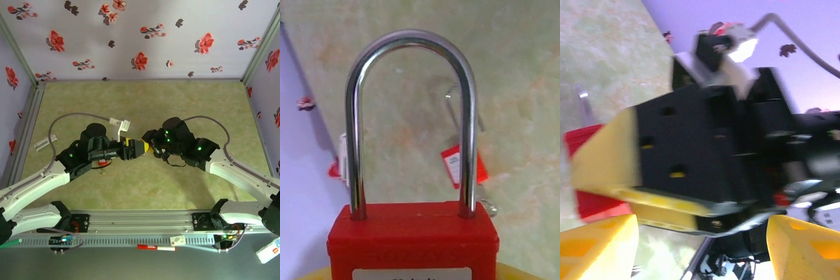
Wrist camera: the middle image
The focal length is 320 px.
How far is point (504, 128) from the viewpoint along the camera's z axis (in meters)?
0.31

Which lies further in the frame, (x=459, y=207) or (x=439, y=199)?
(x=439, y=199)

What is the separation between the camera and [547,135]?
0.28m

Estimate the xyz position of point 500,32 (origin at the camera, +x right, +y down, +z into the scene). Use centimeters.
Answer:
(6.9, -9.2, 28.3)

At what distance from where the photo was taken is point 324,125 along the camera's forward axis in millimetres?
771

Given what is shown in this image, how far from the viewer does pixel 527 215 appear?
0.32 m

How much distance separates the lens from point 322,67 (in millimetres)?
596

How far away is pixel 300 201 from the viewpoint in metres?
0.69

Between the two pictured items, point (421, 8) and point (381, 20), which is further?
point (381, 20)

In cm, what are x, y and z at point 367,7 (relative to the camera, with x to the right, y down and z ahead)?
(-7.0, -17.5, 43.0)

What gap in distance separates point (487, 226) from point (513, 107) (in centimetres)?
23.6

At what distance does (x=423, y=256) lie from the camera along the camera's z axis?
70 millimetres

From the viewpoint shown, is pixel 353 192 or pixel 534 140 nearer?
pixel 353 192

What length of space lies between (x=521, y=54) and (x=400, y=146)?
23.4 centimetres

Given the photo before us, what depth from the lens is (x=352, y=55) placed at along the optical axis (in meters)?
0.49

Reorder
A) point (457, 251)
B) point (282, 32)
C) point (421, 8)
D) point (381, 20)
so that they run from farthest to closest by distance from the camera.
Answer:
point (282, 32)
point (381, 20)
point (421, 8)
point (457, 251)

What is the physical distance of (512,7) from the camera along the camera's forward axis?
269mm

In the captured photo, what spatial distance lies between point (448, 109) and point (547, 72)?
12.4cm

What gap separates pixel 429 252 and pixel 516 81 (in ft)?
0.79

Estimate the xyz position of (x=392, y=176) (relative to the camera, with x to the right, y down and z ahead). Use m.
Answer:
(-0.043, 0.058, 0.506)

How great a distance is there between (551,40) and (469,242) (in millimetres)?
224

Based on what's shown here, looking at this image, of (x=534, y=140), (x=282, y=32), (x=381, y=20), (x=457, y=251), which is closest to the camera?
(x=457, y=251)

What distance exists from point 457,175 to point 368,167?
252 millimetres
